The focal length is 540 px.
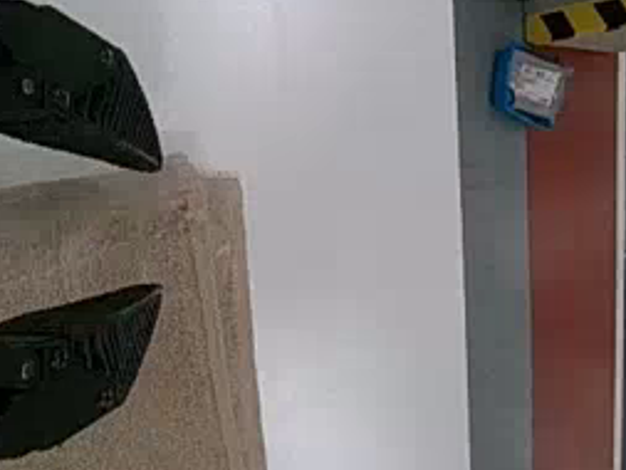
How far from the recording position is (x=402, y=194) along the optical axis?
0.356 m

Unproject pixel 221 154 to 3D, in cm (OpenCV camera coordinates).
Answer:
(-4.6, -4.1, 27.6)

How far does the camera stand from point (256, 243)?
294 millimetres

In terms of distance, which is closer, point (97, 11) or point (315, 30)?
point (97, 11)

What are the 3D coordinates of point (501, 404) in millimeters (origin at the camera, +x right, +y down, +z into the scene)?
(707, 637, 1973)

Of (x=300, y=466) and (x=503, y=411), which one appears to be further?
(x=503, y=411)

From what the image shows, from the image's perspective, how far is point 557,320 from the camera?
221.9 cm

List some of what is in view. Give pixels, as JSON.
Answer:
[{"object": "towel", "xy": [105, 243]}]

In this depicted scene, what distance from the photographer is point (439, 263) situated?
38.3 cm

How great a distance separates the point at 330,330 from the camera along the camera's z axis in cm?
33.0

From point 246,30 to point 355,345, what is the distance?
19.8cm

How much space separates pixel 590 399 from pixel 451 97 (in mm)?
2607

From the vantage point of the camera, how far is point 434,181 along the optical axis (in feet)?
1.223

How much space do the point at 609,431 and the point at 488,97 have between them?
199.2 centimetres

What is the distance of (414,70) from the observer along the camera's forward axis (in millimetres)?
350

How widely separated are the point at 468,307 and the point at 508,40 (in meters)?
0.940

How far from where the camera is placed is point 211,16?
0.266 m

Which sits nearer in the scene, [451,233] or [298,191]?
[298,191]
